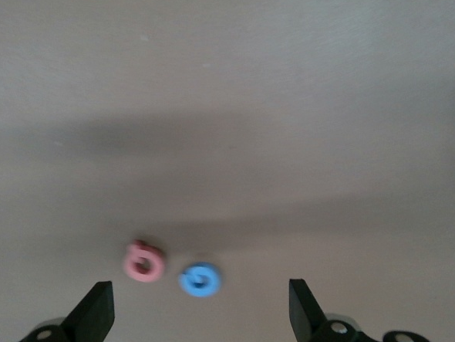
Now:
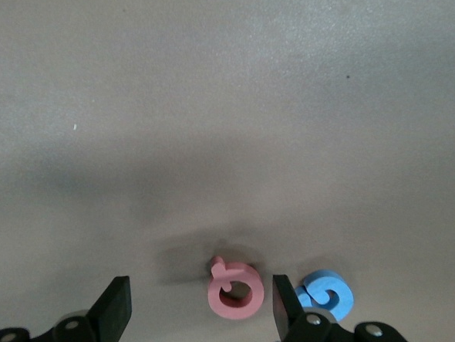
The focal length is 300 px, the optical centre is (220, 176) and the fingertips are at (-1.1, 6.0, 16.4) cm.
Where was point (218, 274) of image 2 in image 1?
[133, 251]
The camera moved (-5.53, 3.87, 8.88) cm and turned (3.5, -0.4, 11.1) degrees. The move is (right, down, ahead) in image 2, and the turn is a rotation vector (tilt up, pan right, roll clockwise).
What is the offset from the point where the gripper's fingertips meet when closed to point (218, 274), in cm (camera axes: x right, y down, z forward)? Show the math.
Same point in image 1: (133, 251)
Lens distortion: small
Corrected for the turn = (133, 251) rotated by (-3.5, 0.4, -11.1) degrees = (152, 286)
Shift in x = 152 − 218 = -66 px
Pixels from centre = 152 − 220 = -68 px
Depth = (focal length × move right − pixels from centre × move ahead) ÷ shift = (300 × (-5.53) − (-68) × 8.88) ÷ (-66) = (-1659 − (-603.84)) ÷ (-66) = -1055.16 ÷ (-66) = 16.0 cm
Right of the camera = (x − centre x) × depth ÷ focal length = (218 − 220) × 16.0 ÷ 300 = -0.1 cm
Down from the camera = (y − centre y) × depth ÷ focal length = (274 − 176) × 16.0 ÷ 300 = 5.2 cm
Offset = (right, down, depth) − fingertips = (-0.1, 5.2, 16.0) − (-1.1, 6.0, 16.4) = (1.0, -0.8, -0.4) cm
Would closing now pinch that exact spot? yes
